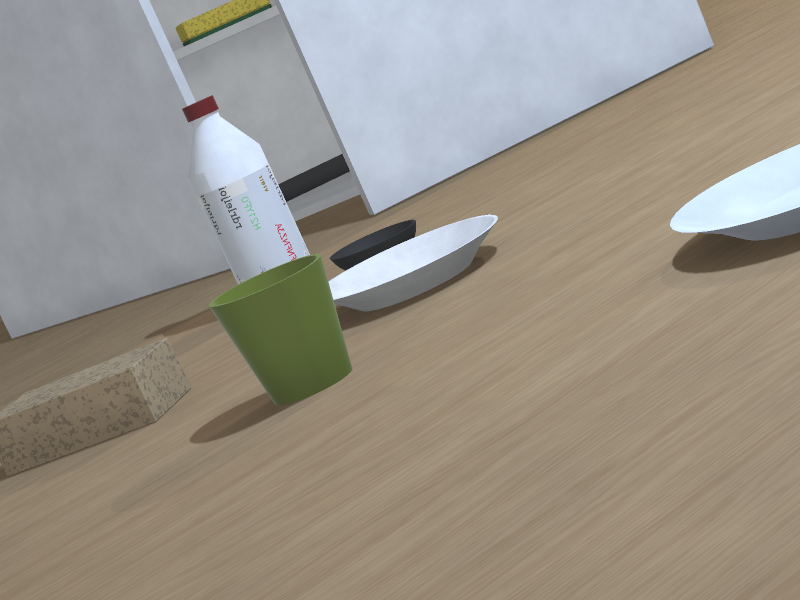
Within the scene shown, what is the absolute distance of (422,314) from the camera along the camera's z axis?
120.7cm

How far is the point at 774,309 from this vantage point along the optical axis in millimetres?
846

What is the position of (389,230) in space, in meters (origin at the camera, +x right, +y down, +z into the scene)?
(-0.009, -0.060, 1.515)

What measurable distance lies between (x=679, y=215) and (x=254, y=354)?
278mm

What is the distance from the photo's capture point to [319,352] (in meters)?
1.104

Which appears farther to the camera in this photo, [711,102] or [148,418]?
[711,102]

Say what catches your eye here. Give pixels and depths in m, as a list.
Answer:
- bottle (240, 195): 1.532 m
- plate (408, 261): 1.382 m

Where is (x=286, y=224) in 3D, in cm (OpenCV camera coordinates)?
(-10.0, -6.7, 155.2)

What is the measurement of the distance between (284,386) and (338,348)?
0.042 meters

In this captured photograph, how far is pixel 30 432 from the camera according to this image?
1.272 metres

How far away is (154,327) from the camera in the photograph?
1.723m

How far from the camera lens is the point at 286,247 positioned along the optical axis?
1548 millimetres

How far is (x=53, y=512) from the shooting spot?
1.104 meters

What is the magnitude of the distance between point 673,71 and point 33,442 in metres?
0.918

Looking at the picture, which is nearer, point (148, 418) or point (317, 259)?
point (317, 259)

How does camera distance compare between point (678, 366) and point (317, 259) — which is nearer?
point (678, 366)

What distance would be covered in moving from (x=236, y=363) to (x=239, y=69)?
1.077m

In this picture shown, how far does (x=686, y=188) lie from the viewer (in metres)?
1.235
